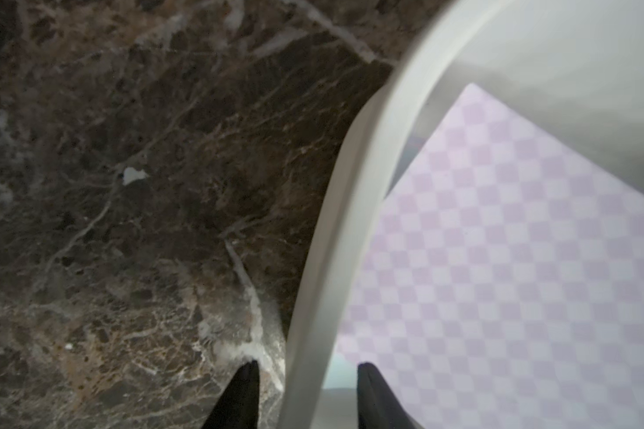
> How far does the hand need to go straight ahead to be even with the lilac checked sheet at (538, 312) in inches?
0.5 in
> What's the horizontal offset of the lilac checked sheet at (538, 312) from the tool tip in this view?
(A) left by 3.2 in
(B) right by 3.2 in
B
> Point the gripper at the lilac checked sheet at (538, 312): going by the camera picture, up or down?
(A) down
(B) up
B
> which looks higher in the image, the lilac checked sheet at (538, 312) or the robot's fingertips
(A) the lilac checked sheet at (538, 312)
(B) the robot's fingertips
A
